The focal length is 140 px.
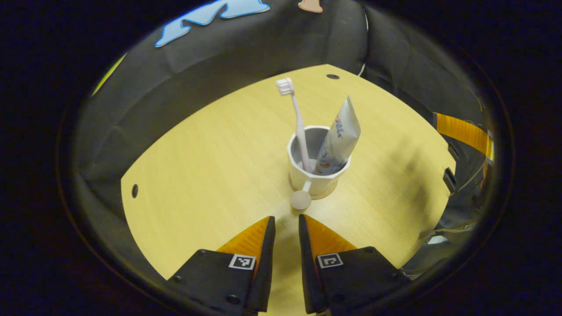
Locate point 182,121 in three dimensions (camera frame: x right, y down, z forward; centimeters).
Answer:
(-38.3, -17.4, 42.7)

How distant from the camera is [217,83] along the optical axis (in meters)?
0.436

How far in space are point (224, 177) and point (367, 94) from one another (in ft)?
1.814

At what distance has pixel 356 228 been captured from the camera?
203 millimetres

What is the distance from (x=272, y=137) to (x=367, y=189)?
250 mm

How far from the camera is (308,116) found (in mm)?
355

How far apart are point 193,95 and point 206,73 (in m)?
0.109

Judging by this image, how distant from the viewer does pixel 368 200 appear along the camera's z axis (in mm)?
228

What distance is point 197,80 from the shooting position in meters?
0.380

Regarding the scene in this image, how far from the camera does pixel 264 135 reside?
33.7cm

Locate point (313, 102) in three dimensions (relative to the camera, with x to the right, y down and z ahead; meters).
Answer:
(0.096, -0.201, 0.382)

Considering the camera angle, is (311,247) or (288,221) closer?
(311,247)

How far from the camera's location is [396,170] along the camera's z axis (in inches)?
9.80

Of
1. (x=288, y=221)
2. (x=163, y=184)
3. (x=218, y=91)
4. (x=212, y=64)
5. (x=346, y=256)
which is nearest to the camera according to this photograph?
(x=346, y=256)

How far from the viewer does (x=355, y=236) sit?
0.641 ft

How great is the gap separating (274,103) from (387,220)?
1.510 ft

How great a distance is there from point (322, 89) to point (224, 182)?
1.473 feet

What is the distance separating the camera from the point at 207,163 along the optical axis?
0.304 m

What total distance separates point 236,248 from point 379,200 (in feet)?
0.894

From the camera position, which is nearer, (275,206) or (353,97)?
(275,206)

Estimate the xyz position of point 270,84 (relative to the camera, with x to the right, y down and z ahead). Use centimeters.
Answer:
(-4.1, -33.4, 46.8)

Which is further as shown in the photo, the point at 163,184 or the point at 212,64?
the point at 212,64

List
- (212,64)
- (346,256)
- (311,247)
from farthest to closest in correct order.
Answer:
(212,64)
(311,247)
(346,256)
